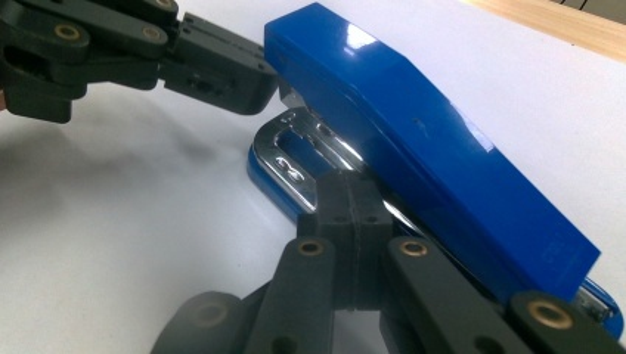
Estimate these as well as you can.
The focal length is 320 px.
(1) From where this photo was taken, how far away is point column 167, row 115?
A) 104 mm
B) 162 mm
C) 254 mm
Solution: B)
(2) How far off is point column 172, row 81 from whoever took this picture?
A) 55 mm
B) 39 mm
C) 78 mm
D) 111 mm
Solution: D)
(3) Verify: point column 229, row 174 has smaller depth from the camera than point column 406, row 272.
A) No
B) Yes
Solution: A)
